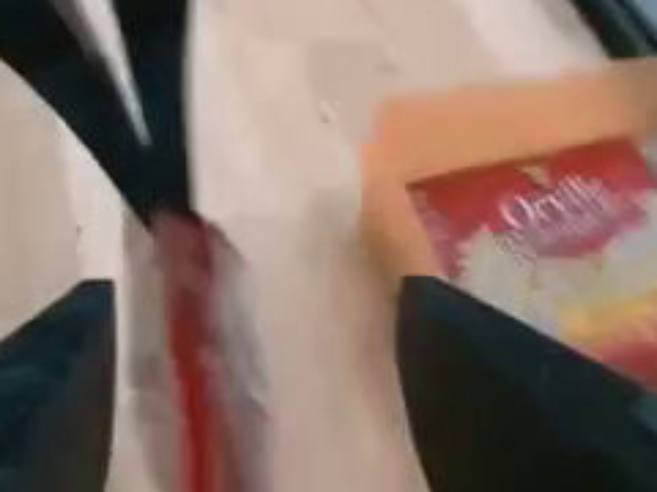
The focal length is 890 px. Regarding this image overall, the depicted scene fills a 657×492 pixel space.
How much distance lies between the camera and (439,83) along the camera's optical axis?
474 millimetres

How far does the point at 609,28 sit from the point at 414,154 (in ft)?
0.601

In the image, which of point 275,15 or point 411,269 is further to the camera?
point 275,15

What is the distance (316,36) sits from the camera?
479 millimetres

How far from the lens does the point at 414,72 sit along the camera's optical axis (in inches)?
18.75

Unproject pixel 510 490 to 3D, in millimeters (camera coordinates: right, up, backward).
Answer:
(15, -21, -84)

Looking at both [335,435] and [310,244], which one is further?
[310,244]

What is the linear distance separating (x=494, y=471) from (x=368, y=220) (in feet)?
1.039

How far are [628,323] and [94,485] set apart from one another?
317 millimetres

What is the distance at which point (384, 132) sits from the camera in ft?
1.213

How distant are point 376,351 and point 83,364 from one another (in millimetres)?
307

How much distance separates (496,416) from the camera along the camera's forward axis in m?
0.085

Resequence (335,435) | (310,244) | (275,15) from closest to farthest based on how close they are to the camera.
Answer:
1. (335,435)
2. (310,244)
3. (275,15)

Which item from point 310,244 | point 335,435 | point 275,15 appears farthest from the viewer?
point 275,15

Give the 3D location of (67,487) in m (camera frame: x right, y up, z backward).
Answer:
(-0.023, -0.021, -0.077)

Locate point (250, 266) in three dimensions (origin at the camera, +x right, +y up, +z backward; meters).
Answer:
(-0.036, -0.009, -0.393)

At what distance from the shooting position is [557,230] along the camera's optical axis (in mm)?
395

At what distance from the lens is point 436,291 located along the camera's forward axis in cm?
10.5

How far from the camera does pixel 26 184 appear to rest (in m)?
0.395

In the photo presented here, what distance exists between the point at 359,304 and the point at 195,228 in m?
0.187

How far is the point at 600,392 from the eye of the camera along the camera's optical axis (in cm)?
8.0

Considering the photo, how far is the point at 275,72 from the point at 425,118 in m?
0.114
